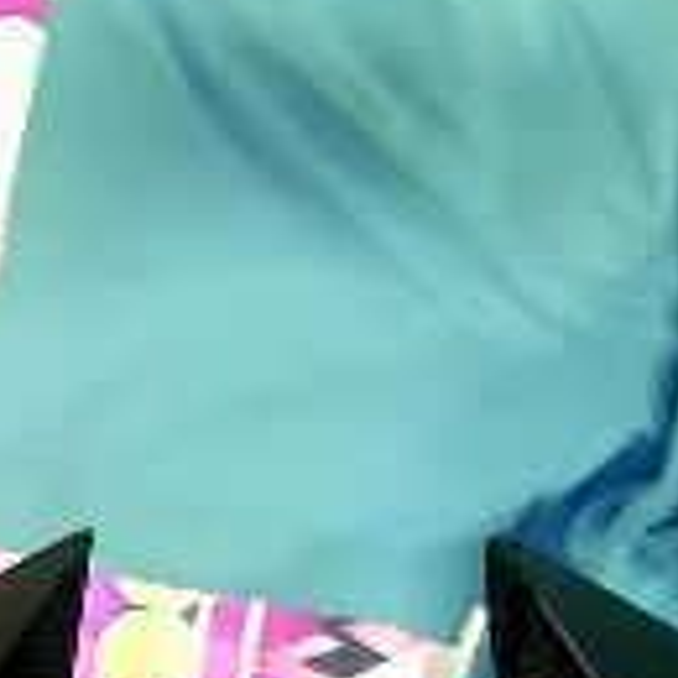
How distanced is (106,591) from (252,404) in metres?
0.08

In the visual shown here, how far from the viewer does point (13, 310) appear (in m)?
0.36

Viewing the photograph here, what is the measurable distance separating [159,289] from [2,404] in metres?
0.06

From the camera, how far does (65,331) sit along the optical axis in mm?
365

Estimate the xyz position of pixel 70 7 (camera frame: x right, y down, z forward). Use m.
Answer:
(-0.074, -0.092, 0.345)

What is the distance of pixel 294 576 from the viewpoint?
41.3 cm

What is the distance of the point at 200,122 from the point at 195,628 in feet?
0.55

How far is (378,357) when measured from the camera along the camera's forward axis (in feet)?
1.32

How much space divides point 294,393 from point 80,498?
0.243 ft

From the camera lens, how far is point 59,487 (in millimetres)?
375

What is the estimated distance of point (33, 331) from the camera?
1.187ft

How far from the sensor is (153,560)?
39.5cm

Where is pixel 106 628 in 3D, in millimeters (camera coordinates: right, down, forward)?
(-75, 94, 400)

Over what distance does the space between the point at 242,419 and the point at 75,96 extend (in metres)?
0.11

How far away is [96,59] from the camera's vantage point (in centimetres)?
35.0

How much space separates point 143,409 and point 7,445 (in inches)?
1.65

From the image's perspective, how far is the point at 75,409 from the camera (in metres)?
0.37

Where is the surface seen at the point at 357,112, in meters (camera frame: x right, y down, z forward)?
(0.005, -0.067, 0.370)
